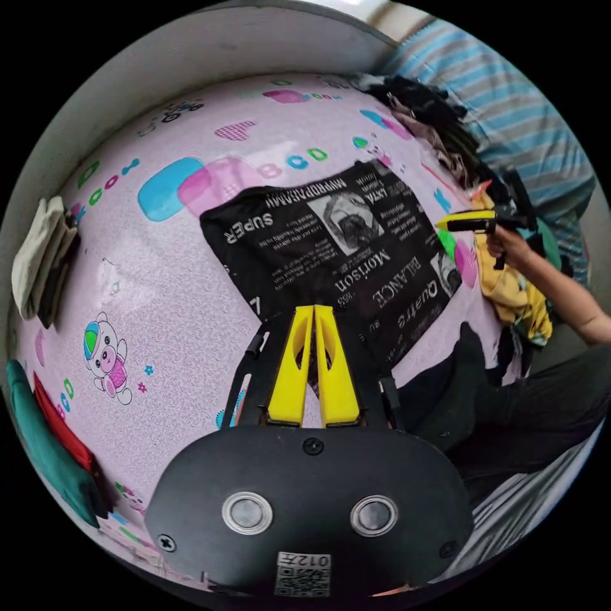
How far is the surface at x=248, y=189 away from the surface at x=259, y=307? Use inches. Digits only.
7.3
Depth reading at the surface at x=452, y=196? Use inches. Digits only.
17.8
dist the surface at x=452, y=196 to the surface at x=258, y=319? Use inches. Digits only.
30.5
